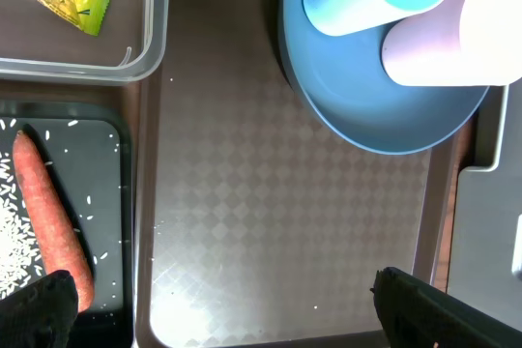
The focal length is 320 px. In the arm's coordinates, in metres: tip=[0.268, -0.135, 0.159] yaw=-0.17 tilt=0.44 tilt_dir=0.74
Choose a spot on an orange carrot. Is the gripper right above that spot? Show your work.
Orange carrot: pixel (58, 242)
Spot straight below the gripper: (165, 193)
Error right in the picture ≈ -0.075 m
Error up in the picture ≈ -0.029 m
Picture right, in the arm's axes = (cos(yaw), sin(yaw)) = (cos(-0.17), sin(-0.17)) = (0.986, -0.169)
Picture up, in the arm's axes = (-sin(yaw), cos(yaw)) = (0.169, 0.986)
Move = error right · picture right + error up · picture up = -0.075 · (0.986, -0.169) + (-0.029) · (0.169, 0.986) = (-0.079, -0.016) m
New position = tip + move = (0.268, -0.135) + (-0.079, -0.016) = (0.189, -0.151) m
Length of the move = √((-0.079)² + (-0.016)²) = 0.081 m
Lined up (within 0.02 m)? 0.081 ≥ 0.02, so no
